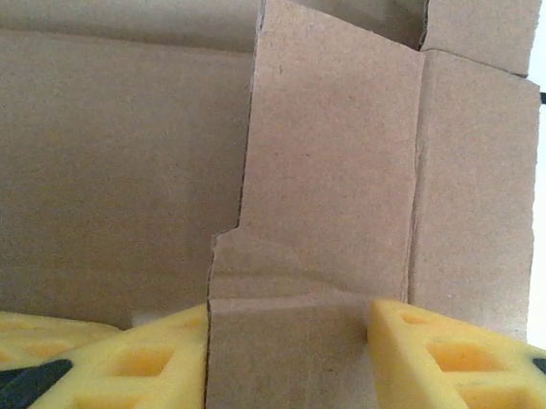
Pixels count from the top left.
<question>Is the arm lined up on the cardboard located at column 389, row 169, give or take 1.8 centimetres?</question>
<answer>no</answer>
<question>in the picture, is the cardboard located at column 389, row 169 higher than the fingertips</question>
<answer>yes</answer>
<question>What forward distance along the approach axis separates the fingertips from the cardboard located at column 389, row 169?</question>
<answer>2.3 centimetres</answer>
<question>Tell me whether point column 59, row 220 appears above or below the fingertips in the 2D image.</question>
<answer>above</answer>
